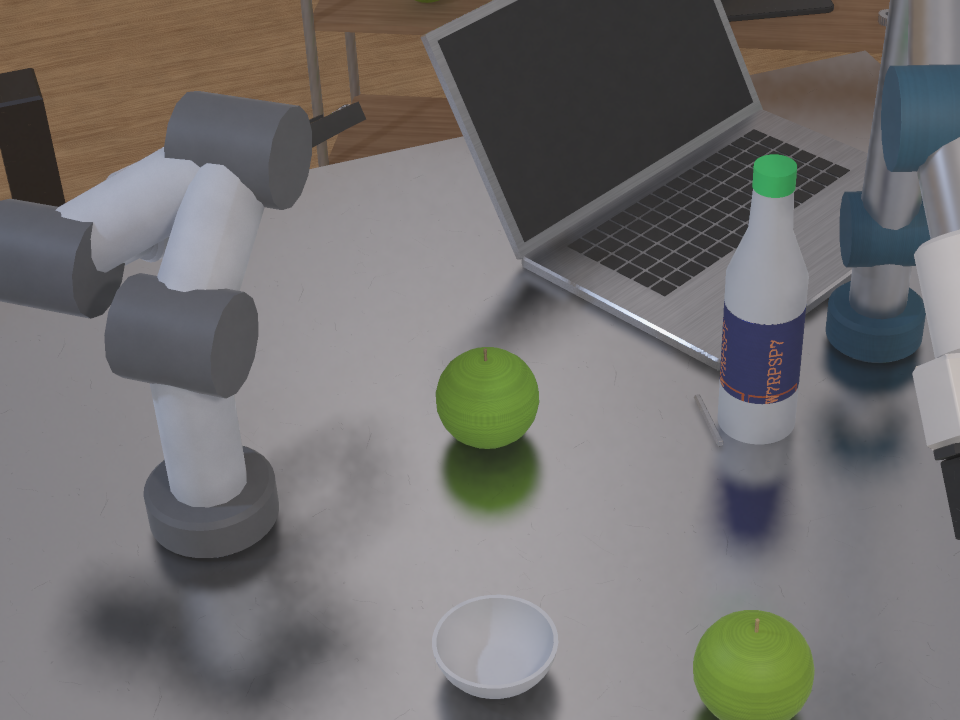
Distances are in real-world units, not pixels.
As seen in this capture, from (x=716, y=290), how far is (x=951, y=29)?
1.672 ft

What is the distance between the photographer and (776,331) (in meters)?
1.293

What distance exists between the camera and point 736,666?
1.101 meters

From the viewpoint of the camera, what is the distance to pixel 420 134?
246.4 centimetres

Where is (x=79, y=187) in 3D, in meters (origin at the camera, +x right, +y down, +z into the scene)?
(-0.728, -0.314, 3.231)

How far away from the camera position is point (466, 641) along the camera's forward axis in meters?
1.199

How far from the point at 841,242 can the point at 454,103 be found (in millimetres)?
348

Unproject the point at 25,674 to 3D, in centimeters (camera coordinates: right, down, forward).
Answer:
(-30.7, 21.3, 120.2)

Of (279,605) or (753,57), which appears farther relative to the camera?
(753,57)

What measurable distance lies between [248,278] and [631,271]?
335mm

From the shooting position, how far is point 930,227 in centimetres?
98.1

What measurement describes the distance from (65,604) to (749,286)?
0.536 meters

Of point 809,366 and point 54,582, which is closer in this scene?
point 54,582

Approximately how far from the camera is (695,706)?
1158 mm

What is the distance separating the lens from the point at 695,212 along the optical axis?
159.0 centimetres

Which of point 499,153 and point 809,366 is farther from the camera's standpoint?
point 499,153

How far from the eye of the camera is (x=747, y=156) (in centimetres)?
166.0

